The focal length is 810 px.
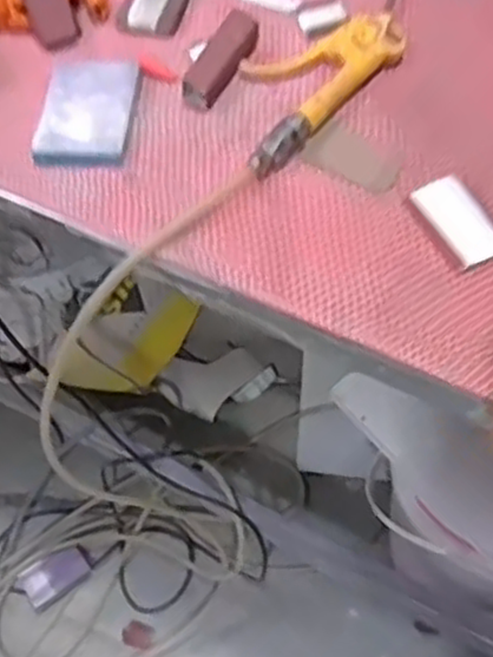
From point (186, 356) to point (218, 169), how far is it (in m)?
0.767

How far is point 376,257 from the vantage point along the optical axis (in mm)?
553

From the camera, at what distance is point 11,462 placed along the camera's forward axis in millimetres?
1275

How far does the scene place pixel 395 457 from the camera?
2.718 feet

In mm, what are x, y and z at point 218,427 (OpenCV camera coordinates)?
(-46, 163, 1323)

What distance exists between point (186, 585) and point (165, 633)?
0.074m

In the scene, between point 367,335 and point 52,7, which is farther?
point 52,7

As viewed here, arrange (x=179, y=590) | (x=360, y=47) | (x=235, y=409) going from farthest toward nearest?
(x=235, y=409) → (x=179, y=590) → (x=360, y=47)

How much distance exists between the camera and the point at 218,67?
627mm

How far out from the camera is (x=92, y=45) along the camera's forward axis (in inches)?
27.12

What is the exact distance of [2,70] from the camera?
0.685 meters

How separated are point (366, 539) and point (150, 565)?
32.8 centimetres

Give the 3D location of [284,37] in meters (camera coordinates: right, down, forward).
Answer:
(0.031, -0.233, 0.671)

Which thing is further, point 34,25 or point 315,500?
point 315,500

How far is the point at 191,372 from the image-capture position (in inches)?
53.56

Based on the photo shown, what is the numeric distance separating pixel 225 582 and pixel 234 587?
0.018 metres

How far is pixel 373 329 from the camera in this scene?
0.519 metres

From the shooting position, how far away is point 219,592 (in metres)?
1.156

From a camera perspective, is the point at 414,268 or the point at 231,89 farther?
the point at 231,89

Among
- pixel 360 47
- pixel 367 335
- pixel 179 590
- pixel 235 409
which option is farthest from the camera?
pixel 235 409

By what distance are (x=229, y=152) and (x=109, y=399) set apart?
2.375 feet

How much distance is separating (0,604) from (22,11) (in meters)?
0.851

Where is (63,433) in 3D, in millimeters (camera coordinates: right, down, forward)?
(-263, 151, 1153)
